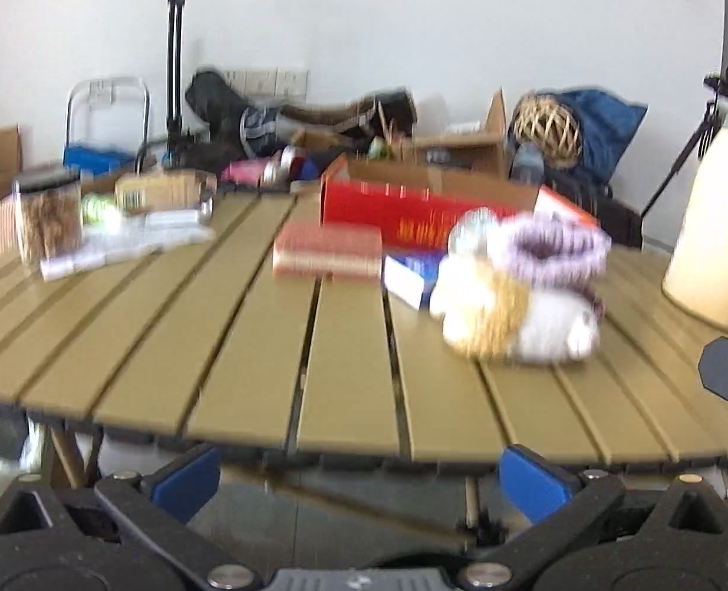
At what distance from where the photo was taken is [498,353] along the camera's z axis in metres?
0.292

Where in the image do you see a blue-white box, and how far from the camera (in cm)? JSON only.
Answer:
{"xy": [412, 277], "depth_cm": 37.1}

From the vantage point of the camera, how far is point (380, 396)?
0.261 m

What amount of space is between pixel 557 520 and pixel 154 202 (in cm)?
63.7

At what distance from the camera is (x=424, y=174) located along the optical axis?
689 millimetres

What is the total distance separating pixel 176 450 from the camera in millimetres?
209

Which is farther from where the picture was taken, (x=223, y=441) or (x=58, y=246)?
(x=58, y=246)

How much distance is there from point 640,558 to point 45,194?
21.11 inches

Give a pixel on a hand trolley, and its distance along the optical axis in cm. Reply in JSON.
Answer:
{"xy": [175, 65], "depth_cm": 87.6}

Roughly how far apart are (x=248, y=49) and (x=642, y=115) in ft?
3.619

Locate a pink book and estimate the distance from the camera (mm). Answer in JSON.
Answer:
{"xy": [330, 251], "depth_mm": 399}

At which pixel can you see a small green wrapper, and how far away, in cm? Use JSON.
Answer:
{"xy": [100, 210], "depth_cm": 51.2}

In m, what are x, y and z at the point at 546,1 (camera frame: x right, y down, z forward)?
(0.539, -0.898, 1.018)

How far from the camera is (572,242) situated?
31.4cm

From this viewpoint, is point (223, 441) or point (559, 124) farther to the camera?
point (559, 124)

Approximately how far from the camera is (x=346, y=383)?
26.9 centimetres

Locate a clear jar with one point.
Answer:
(48, 218)

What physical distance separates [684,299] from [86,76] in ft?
5.166

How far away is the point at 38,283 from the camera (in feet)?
1.164

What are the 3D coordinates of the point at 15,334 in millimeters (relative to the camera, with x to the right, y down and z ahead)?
(-281, 23, 271)

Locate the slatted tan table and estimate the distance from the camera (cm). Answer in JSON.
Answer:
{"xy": [247, 360], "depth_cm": 28.0}

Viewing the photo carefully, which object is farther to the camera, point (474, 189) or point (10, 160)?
point (10, 160)

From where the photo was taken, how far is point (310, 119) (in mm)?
1087
